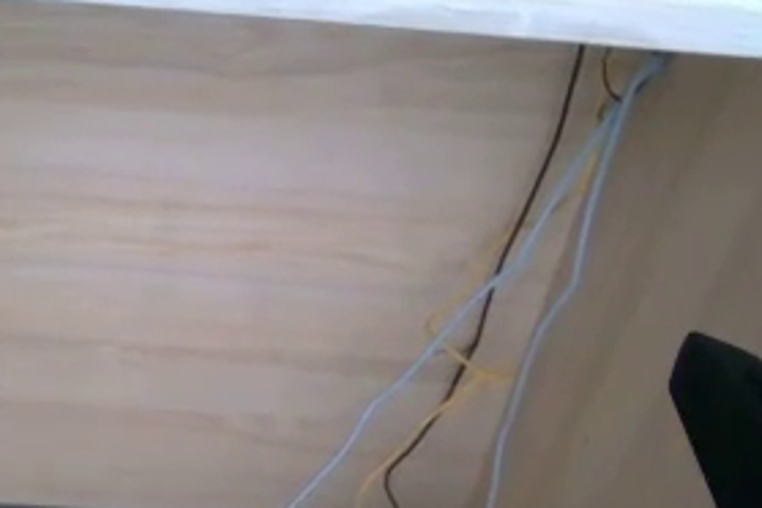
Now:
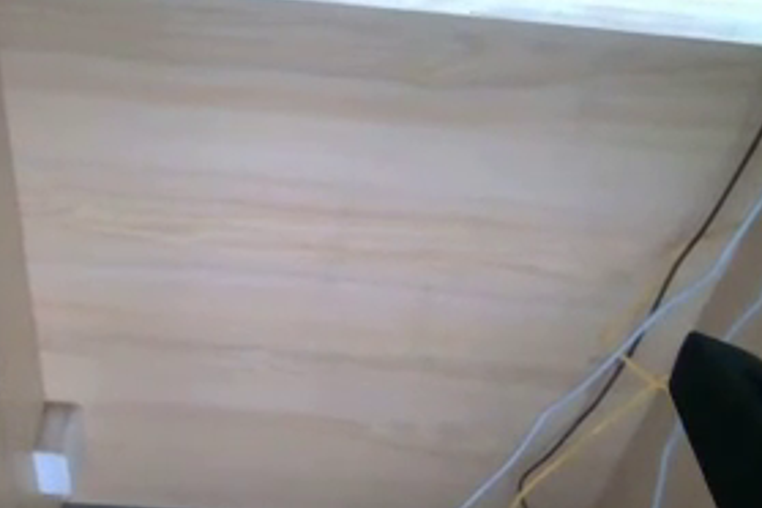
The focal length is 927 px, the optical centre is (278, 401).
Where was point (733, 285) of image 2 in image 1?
[559, 273]
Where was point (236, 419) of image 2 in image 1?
[94, 414]
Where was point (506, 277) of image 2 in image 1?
[337, 268]
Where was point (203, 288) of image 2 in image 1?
[37, 282]
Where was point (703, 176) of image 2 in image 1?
[514, 163]
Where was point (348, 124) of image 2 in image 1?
[150, 115]
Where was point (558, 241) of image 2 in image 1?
[382, 231]
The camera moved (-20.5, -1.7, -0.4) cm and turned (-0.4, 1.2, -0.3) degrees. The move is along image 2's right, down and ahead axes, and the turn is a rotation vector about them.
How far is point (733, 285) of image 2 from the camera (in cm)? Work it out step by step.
In image 1: (559, 273)
Lens distortion: small
With the camera's turn undone = (559, 273) rotated by (0.4, -1.2, 0.3) degrees = (539, 269)
Shift in x = 539 - 733 = -194 px
Pixels from centre = 539 - 278 = 261 px
Depth = (focal length * move right - pixels from centre * move ahead) / shift = (927 * (-20.5) - 261 * (-0.4)) / (-194) = (-19003.5 - (-104.4)) / (-194) = -18899.1 / (-194) = 97.4 cm
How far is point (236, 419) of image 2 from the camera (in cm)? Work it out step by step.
In image 1: (94, 414)
Lens distortion: small
With the camera's turn undone = (94, 414) rotated by (0.4, -1.2, 0.3) degrees = (74, 407)
Shift in x = 74 - 236 = -162 px
Pixels from centre = 74 - 278 = -204 px
Depth = (focal length * move right - pixels from centre * move ahead) / shift = (927 * (-20.5) - (-204) * (-0.4)) / (-162) = (-19003.5 - 81.6) / (-162) = -19085.1 / (-162) = 117.8 cm
